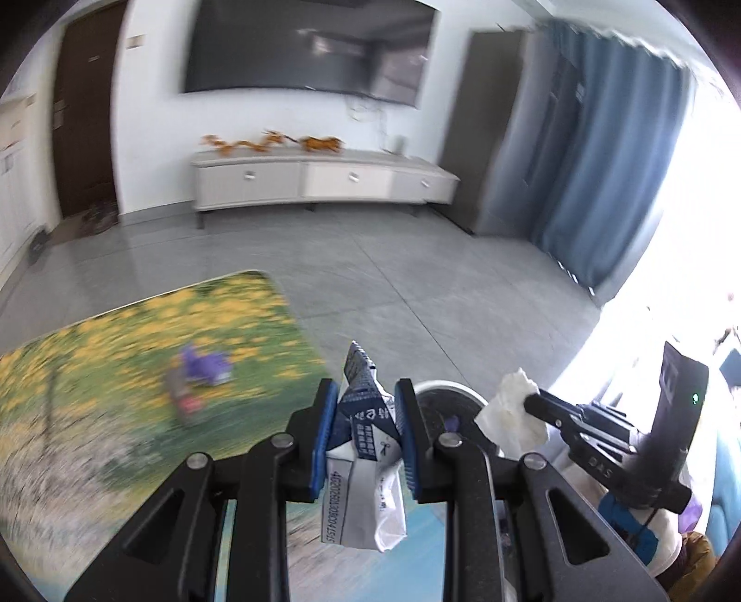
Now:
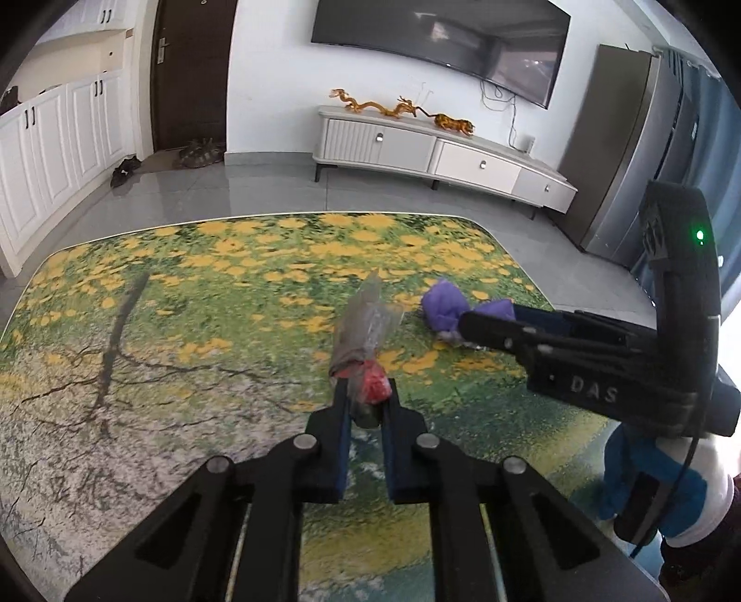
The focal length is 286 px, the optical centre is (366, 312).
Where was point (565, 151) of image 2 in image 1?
[443, 142]
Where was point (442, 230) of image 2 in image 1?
[227, 289]
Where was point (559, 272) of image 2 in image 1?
[444, 262]
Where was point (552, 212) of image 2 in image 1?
[436, 205]
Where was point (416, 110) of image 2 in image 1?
[283, 139]
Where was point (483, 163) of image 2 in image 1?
[353, 176]
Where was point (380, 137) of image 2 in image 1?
[250, 175]
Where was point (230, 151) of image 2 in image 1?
[125, 211]
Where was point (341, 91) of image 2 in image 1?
[210, 137]
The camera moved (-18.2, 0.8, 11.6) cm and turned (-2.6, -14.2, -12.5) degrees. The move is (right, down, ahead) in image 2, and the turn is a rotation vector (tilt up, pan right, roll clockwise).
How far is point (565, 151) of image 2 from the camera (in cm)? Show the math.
Same point in image 1: (443, 142)
Lens distortion: too large to triangulate
Estimated depth: about 156.7 cm
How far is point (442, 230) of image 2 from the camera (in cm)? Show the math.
Same point in image 1: (227, 289)
Lens distortion: too large to triangulate
Estimated depth: about 31.3 cm
